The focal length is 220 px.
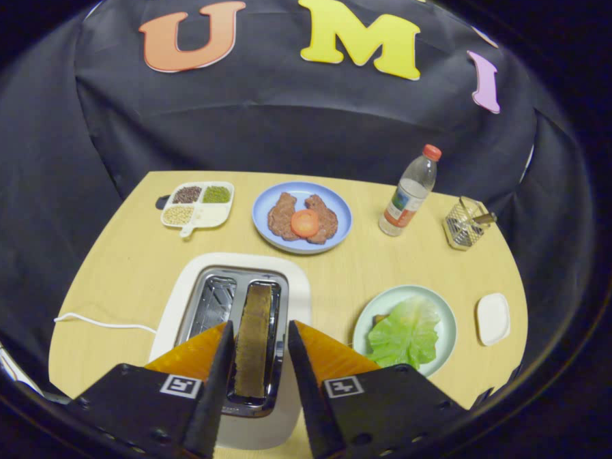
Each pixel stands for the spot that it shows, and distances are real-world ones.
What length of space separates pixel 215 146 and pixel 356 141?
444 mm

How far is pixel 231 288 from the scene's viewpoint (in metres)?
0.191

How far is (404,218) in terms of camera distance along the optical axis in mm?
425

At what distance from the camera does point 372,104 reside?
528 millimetres

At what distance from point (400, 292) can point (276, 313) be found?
0.877 ft

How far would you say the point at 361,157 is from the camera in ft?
2.209

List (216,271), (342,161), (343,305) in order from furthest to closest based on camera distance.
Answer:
(342,161) → (343,305) → (216,271)

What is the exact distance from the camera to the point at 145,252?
1.165 ft

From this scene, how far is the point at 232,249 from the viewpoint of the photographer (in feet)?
1.297

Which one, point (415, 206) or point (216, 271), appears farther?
point (415, 206)

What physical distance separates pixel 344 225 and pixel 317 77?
1.545 feet

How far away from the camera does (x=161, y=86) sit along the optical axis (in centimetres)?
39.1

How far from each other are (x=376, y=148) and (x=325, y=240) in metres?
0.443

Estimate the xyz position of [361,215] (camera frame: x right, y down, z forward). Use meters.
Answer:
(0.132, -0.038, 0.509)

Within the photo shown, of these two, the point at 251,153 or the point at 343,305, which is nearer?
the point at 343,305

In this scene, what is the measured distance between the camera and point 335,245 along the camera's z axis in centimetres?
40.5

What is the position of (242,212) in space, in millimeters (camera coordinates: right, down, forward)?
(-137, -43, 465)
